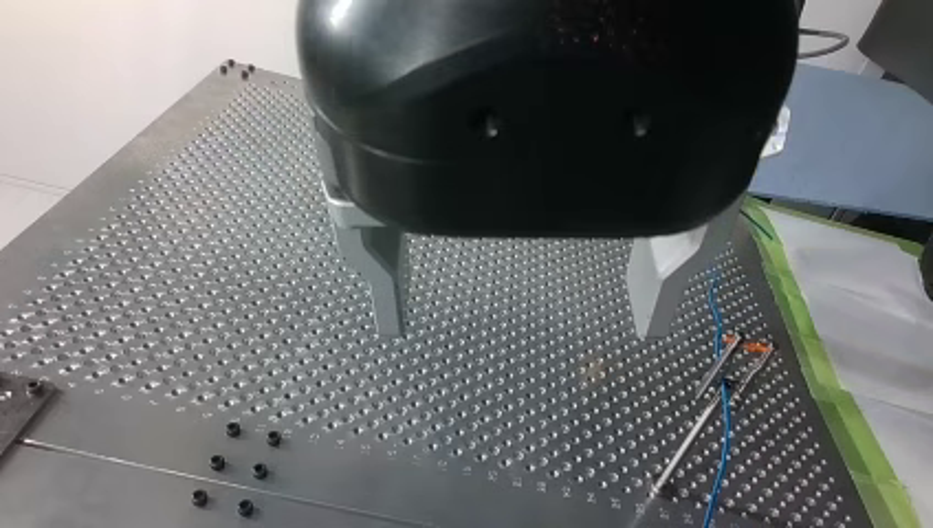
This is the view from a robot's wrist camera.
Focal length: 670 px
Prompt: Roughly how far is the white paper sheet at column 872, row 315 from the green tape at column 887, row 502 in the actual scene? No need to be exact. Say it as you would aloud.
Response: thirty-six centimetres

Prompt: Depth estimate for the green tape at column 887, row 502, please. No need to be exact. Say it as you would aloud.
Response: sixty centimetres

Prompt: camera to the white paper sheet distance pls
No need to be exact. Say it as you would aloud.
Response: eighty-eight centimetres

